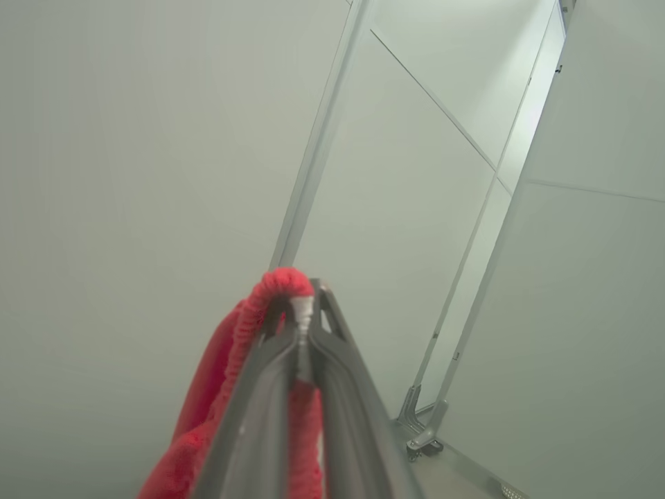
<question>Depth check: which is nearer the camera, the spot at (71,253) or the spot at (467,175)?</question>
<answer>the spot at (71,253)</answer>
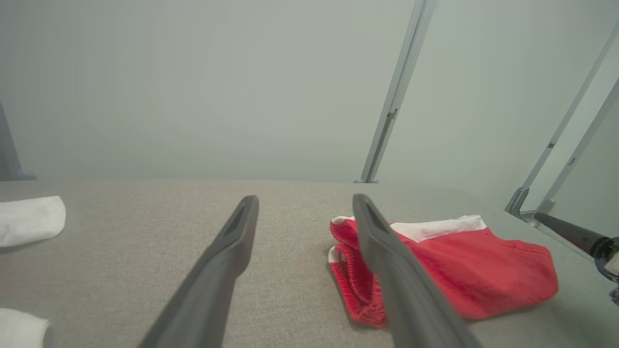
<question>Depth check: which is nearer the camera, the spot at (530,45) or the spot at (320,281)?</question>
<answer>the spot at (320,281)</answer>
